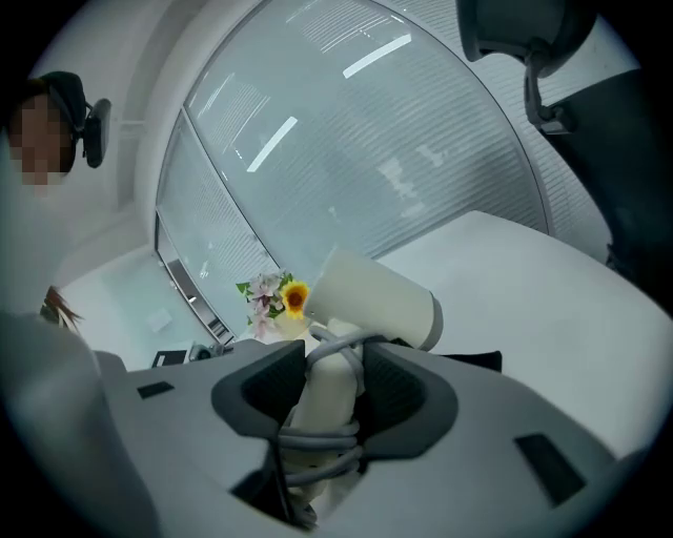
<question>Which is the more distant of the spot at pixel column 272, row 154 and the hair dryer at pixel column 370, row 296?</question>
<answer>The spot at pixel column 272, row 154 is farther.</answer>
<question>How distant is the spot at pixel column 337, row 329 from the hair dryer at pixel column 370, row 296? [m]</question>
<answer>It's about 0.033 meters.</answer>
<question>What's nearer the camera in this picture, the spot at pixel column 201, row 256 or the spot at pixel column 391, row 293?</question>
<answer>The spot at pixel column 391, row 293 is closest.</answer>
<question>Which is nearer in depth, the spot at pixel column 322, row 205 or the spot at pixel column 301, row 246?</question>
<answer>the spot at pixel column 322, row 205</answer>
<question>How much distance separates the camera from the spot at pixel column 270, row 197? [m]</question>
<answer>Depth: 0.624 meters.</answer>
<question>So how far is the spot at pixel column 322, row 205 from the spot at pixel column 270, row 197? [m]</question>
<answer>0.245 meters</answer>
